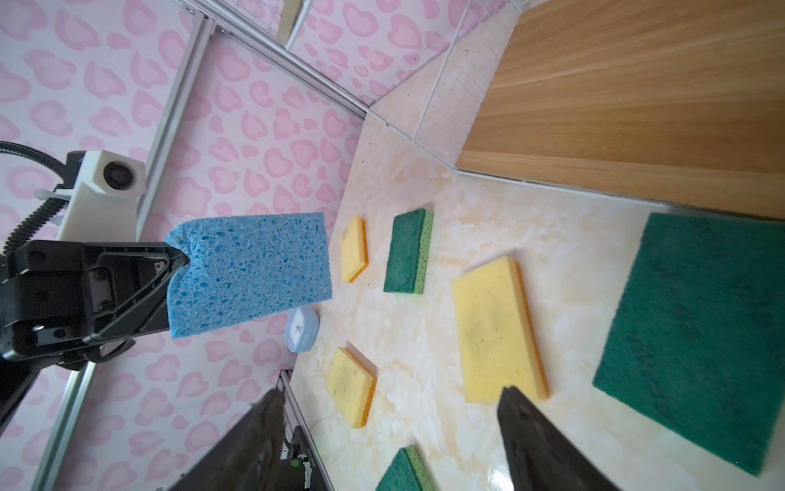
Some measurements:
is the blue sponge @ x=257, y=270 thinner than 20 cm across
Return a boolean.
Answer:
True
Which one is deeper in the image, the dark green sponge @ x=399, y=473 or the yellow sponge @ x=500, y=359?
Answer:
dark green sponge
Quick check: how far is the yellow sponge @ x=500, y=359 from the dark green sponge @ x=399, y=473 in centimetres?
Answer:
18
